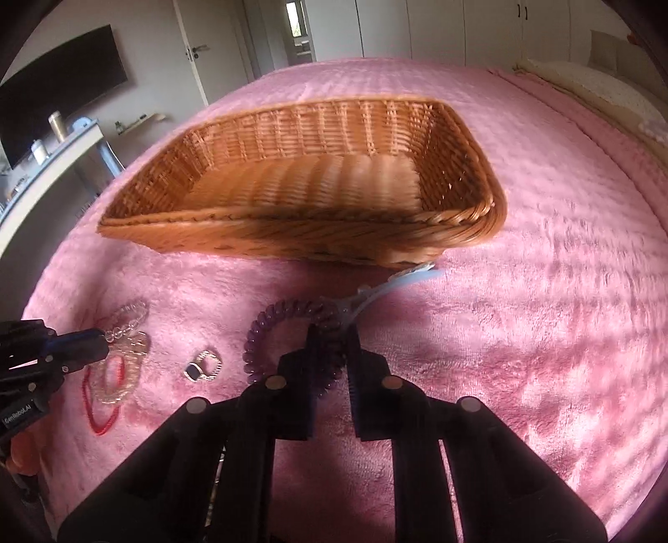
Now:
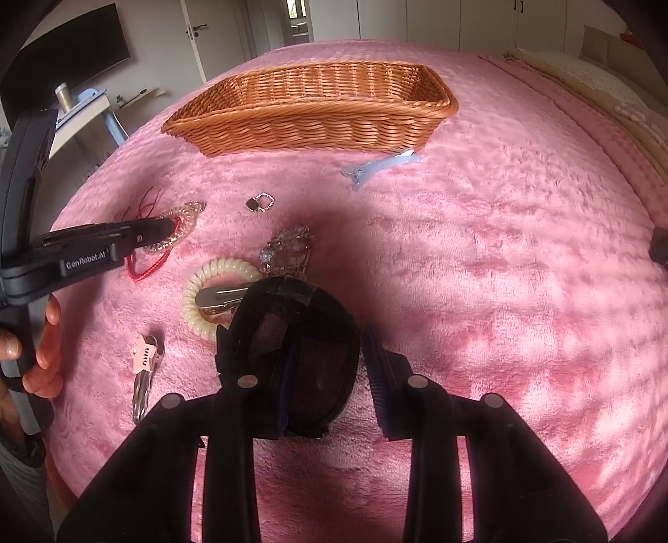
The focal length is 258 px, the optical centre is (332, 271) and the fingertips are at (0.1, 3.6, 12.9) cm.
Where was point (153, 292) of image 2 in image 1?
[112, 454]
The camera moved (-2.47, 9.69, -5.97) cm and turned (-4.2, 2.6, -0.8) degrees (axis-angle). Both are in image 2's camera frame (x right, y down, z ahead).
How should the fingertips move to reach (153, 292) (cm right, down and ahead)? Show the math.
Same point in image 1: (112, 454)
Lens distortion: too large to triangulate
Depth by eye ≈ 14.9 cm
Right of the camera ≈ -12.7 cm
Down from the camera ≈ 1.5 cm
From the fingertips = (right, down, depth) - fingertips = (-12.7, 1.5, 14.9) - (0.1, 3.6, 12.9) = (-12.8, -2.1, 2.0) cm
Between the fingers? no
